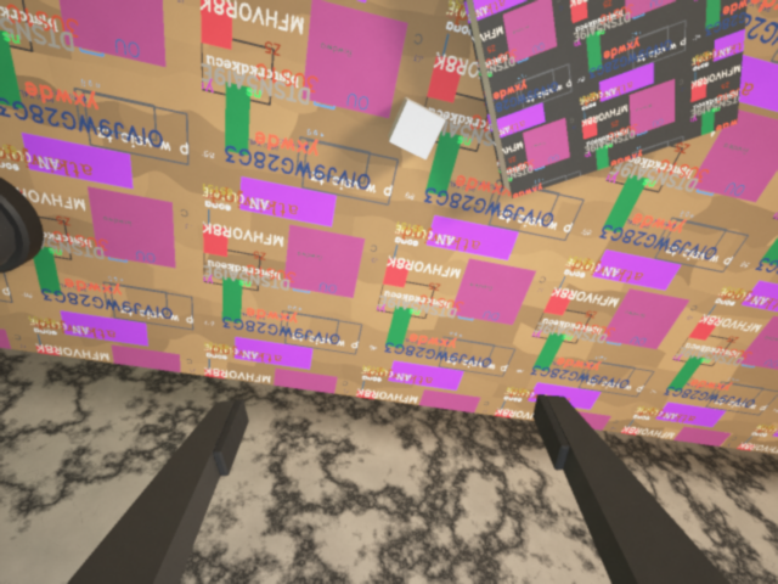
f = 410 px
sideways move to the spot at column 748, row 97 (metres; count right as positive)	0.284
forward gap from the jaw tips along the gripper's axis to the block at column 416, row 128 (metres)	0.230
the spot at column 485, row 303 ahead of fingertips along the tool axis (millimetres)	262
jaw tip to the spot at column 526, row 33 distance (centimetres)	26.9
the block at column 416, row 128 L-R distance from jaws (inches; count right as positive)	0.8
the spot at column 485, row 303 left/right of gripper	right
